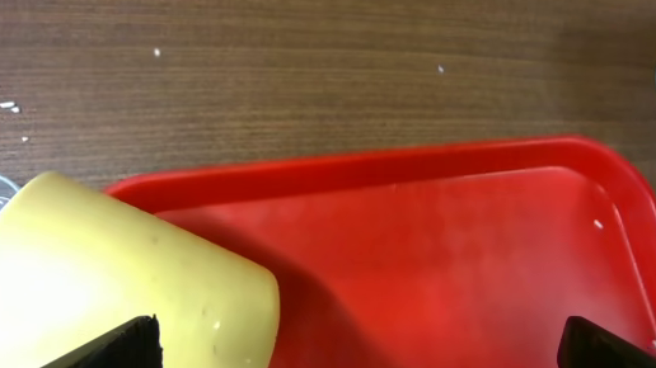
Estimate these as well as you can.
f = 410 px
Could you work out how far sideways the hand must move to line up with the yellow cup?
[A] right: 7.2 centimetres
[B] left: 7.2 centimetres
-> B
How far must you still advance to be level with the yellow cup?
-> 1.6 centimetres
